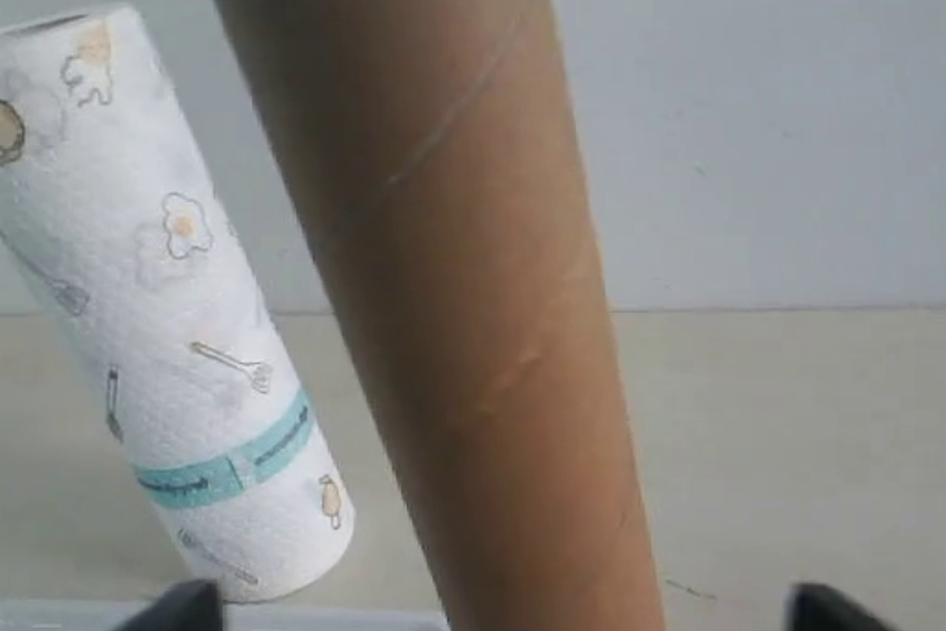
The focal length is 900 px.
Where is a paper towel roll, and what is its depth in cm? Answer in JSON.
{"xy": [61, 114], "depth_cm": 30.6}
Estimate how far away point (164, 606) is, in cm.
10.5
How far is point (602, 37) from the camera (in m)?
0.488
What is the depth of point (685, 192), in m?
0.523
